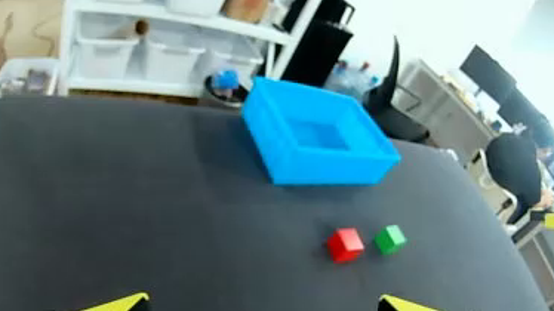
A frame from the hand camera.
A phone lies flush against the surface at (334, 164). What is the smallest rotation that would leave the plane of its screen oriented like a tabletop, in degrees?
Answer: 88
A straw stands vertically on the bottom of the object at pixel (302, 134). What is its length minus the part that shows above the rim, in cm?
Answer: 6.7
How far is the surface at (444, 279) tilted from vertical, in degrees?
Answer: 90
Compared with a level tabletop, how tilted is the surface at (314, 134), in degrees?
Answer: 2
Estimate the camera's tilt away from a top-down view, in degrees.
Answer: 55
